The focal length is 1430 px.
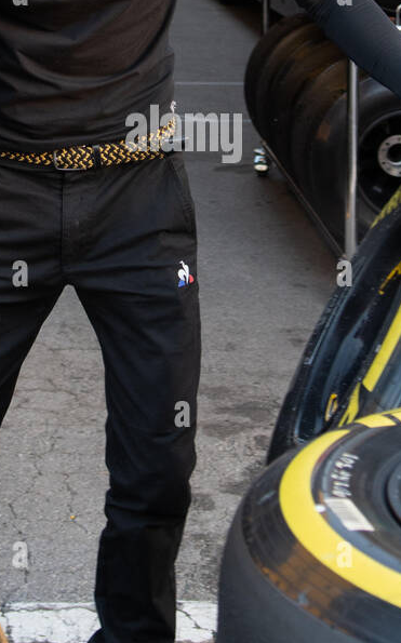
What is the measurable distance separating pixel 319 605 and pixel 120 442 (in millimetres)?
1194

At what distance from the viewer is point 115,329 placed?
2.73 metres

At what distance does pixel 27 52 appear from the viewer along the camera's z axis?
2563 millimetres

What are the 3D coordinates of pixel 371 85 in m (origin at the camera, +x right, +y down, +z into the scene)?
(0.68, -0.93, 5.61)

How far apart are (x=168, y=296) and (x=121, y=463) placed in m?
0.35

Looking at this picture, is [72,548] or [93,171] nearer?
[93,171]

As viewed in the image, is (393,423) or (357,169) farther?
(357,169)

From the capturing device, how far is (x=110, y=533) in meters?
2.83

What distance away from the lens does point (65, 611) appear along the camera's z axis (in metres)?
3.40

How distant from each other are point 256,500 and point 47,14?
107cm

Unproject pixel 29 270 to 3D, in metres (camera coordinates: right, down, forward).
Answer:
(-0.32, -0.09, 2.67)

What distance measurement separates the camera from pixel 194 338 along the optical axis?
108 inches

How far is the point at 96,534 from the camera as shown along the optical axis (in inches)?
149

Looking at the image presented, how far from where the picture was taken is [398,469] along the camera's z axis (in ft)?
6.20

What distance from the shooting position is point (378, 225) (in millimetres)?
3128

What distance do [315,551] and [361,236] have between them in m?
4.09

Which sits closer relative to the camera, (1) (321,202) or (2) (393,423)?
(2) (393,423)

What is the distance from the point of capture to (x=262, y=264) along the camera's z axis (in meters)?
6.29

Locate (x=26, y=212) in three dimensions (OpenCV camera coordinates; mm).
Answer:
(-320, -201, 2626)

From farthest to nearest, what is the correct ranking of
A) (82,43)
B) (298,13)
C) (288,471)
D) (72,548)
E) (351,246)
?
1. (298,13)
2. (351,246)
3. (72,548)
4. (82,43)
5. (288,471)

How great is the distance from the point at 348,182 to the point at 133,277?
2.87m

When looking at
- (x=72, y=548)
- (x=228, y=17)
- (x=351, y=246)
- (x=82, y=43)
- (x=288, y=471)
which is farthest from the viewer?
(x=228, y=17)

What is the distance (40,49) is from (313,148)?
3.34 meters
